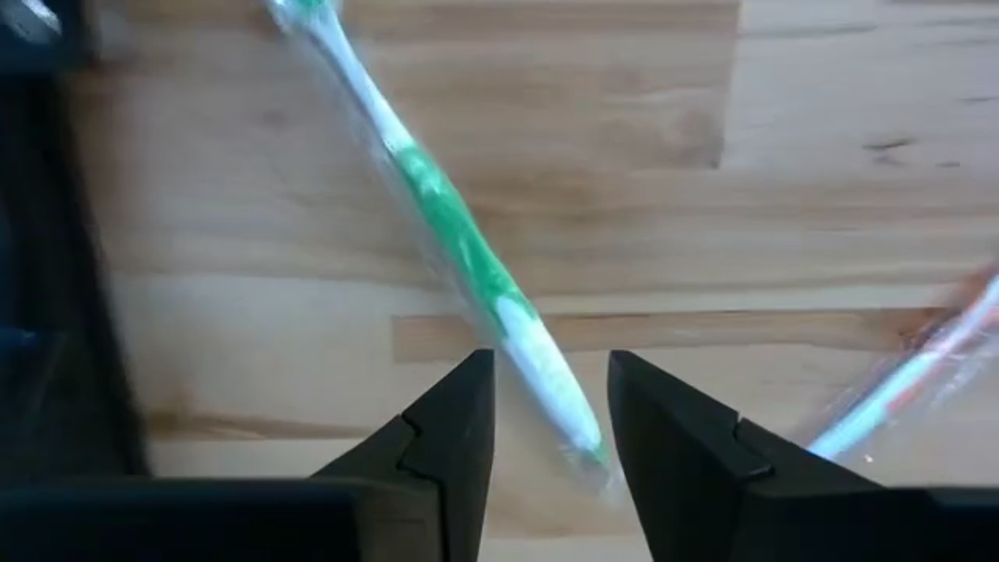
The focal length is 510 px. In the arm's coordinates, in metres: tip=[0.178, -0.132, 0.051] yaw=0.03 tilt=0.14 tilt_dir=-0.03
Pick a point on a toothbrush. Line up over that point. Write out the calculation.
Toothbrush: pixel (511, 319)
Where the gripper would land: (515, 294)
Offset right in the picture: about -0.001 m
Offset up in the picture: about -0.008 m
Picture right, in the arm's axes = (cos(yaw), sin(yaw)) = (cos(0.03), sin(0.03)) = (1.000, 0.030)
Picture up, in the arm's axes = (-sin(yaw), cos(yaw)) = (-0.030, 1.000)
Move = offset right * picture right + offset up * picture up = -0.001 * (1.000, 0.030) + (-0.008) * (-0.030, 1.000) = (-0.001, -0.008) m
Target = tip + move = (0.178, -0.132) + (-0.001, -0.008) = (0.177, -0.140) m
Distance to move = sqrt((-0.001)^2 + (-0.008)^2) = 0.008 m
Lined up to begin with (within 0.02 m)? 0.008 < 0.02, so yes
